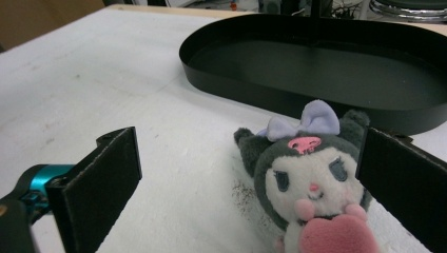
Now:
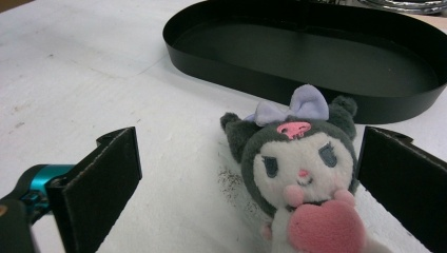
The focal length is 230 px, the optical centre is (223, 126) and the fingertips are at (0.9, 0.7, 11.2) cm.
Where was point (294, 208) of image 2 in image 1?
[305, 222]
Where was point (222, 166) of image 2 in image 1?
[237, 179]
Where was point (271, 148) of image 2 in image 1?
[282, 162]
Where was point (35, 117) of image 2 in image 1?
[63, 134]
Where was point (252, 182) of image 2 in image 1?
[264, 196]
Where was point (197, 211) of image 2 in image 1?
[212, 224]
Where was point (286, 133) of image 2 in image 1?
[296, 148]
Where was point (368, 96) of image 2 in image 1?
[381, 109]
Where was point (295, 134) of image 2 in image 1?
[306, 149]
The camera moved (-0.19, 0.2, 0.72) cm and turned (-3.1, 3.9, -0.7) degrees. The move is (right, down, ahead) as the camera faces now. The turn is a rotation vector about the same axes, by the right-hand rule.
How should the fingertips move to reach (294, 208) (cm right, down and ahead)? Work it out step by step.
In image 1: (305, 222)
Lens distortion: small
With the camera's turn undone = (305, 222) rotated by (3.1, -3.9, 0.7) degrees = (285, 207)
Shift in x = 285 − 294 = -9 px, too small to triangulate
Depth ≈ 10.4 cm
Right of the camera = (x − centre x) × depth ÷ focal length = (294 − 223) × 10.4 ÷ 230 = 3.2 cm
Down from the camera = (y − centre y) × depth ÷ focal length = (208 − 126) × 10.4 ÷ 230 = 3.7 cm
From the fingertips = (right, down, depth) − fingertips = (3.2, 3.7, 10.4) − (0.9, 0.7, 11.2) = (2.3, 3.0, -0.8) cm
Between the fingers? no
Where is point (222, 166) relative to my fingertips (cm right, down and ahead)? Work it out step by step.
In image 1: (237, 179)
Lens distortion: small
With the camera's turn undone = (237, 179) rotated by (3.1, -3.9, 0.7) degrees = (221, 166)
Shift in x = 221 − 222 = -1 px, too small to triangulate
Depth ≈ 17.4 cm
Right of the camera = (x − centre x) × depth ÷ focal length = (222 − 223) × 17.4 ÷ 230 = -0.1 cm
Down from the camera = (y − centre y) × depth ÷ focal length = (166 − 126) × 17.4 ÷ 230 = 3.0 cm
From the fingertips = (right, down, depth) − fingertips = (-0.1, 3.0, 17.4) − (0.9, 0.7, 11.2) = (-1.0, 2.3, 6.2) cm
Between the fingers? no
